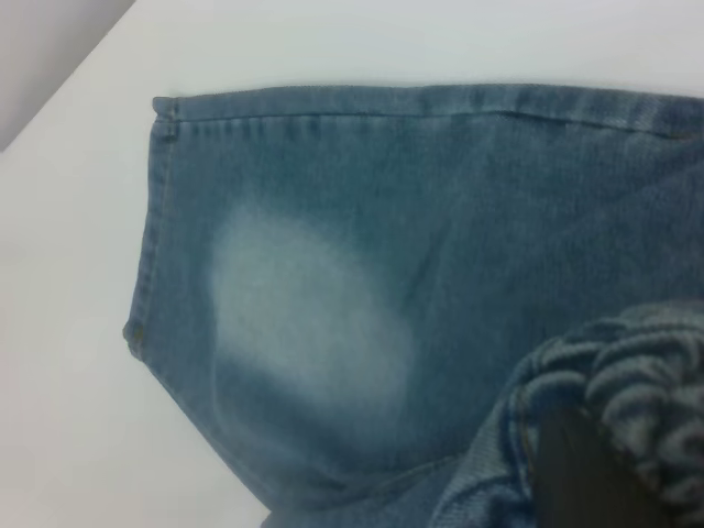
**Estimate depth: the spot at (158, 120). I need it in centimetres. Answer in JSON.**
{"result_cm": 49.7}

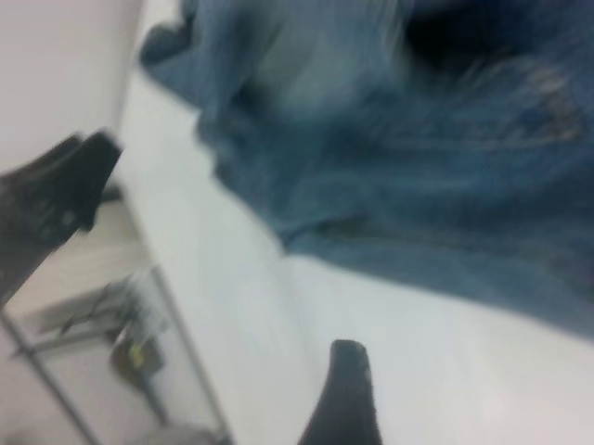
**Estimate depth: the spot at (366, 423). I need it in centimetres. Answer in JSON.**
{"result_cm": 9.2}

